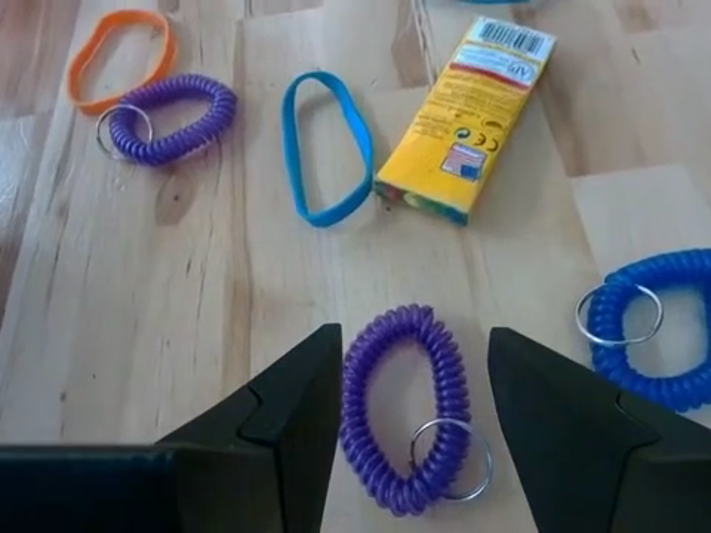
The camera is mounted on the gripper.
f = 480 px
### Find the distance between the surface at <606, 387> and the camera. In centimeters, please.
7.4 centimeters, roughly.

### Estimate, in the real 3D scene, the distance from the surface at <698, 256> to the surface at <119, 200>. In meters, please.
Straight line: 0.217 meters.

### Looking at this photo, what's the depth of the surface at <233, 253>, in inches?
Close to 7.2 inches.

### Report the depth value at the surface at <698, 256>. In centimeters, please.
It's roughly 14.9 centimeters from the lens.

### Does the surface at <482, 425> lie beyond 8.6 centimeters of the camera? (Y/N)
Y.

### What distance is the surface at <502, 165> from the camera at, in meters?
I'd say 0.185 meters.

